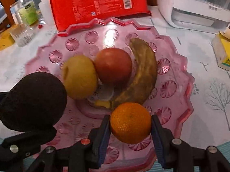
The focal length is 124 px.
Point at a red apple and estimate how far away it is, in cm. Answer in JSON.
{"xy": [114, 66], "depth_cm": 17.4}
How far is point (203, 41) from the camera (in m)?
0.304
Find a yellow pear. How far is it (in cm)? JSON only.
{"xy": [79, 76], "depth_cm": 16.1}
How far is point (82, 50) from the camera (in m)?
0.234
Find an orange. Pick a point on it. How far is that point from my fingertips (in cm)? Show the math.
Where the fingertips would meet: at (131, 119), depth ≈ 12.9 cm
Orange: at (131, 122), depth ≈ 9.5 cm
Forward = object depth - fingertip depth = 9.5 - 12.9 = -3.4 cm
Right of the fingertips ≈ 0.0 cm
Down from the fingertips ≈ -0.7 cm
Distance = sqrt(forward^2 + right^2 + down^2) = sqrt((-3.4)^2 + 0.0^2 + (-0.7)^2) = 3.5 cm
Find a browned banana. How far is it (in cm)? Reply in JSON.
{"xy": [142, 72], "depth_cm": 17.4}
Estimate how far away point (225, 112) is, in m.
0.196
